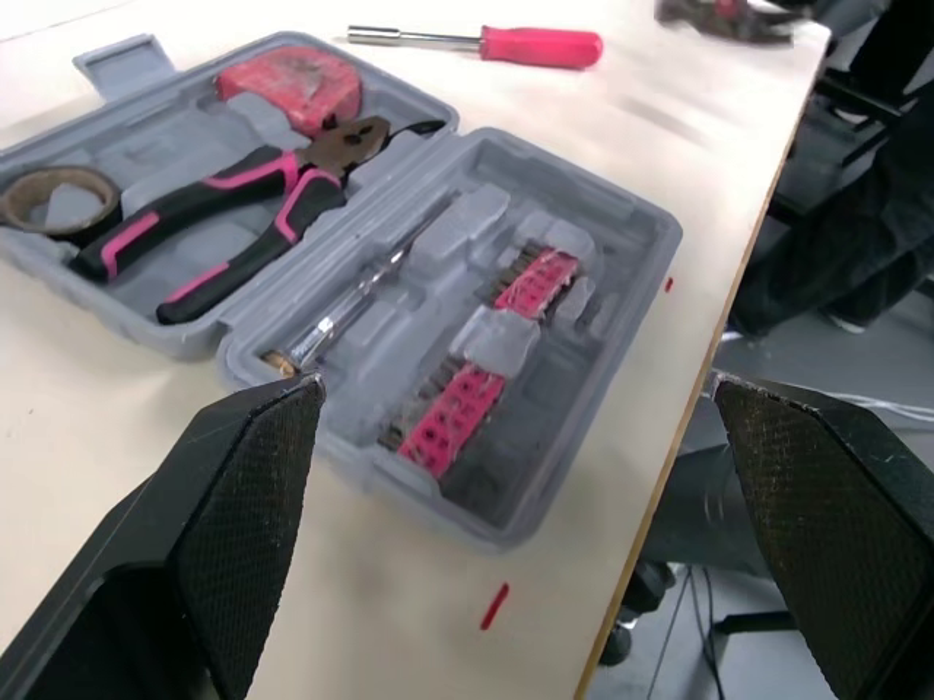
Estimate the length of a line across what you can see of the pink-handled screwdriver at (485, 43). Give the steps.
Physical size ≈ 17.7 cm
Edges: (347, 34), (602, 51)
Apparent size = √((602 − 347)² + (51 − 34)²) = 256 px
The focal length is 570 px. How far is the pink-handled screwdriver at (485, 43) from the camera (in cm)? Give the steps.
Distance from the camera = focal length × physical size ÷ apparent size = 570 × 17.7 ÷ 256 = 39.4 cm
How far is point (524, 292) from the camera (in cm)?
24.1
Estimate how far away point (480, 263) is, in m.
0.255
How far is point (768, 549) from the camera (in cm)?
8.7
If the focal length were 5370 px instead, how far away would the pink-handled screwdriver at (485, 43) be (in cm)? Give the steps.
Distance from the camera = focal length × physical size ÷ apparent size = 5370 × 17.7 ÷ 256 = 371.3 cm
